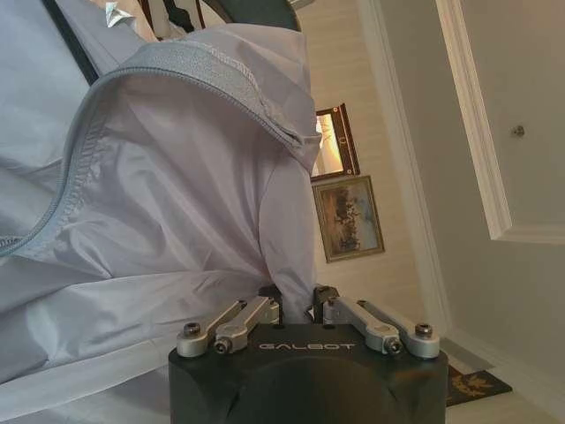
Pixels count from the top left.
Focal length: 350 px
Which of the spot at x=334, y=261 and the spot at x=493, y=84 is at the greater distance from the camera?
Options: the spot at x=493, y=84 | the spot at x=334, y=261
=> the spot at x=334, y=261
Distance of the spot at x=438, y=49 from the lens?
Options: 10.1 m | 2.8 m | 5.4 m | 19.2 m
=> 2.8 m
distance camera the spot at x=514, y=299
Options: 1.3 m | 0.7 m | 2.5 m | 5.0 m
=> 2.5 m
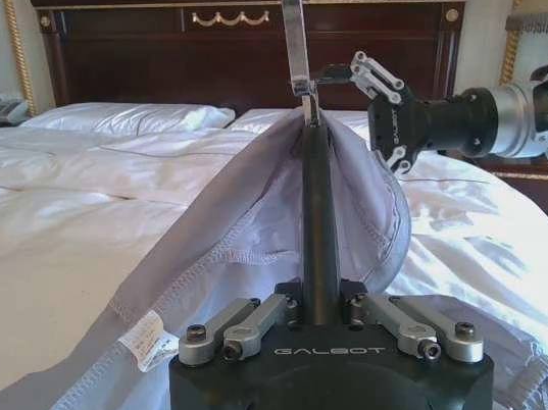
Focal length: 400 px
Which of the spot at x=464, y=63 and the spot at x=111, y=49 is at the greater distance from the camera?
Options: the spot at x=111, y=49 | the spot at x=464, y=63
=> the spot at x=111, y=49
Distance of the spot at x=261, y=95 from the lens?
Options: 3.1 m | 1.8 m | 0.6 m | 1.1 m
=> 1.8 m
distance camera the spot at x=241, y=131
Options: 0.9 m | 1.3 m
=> 1.3 m
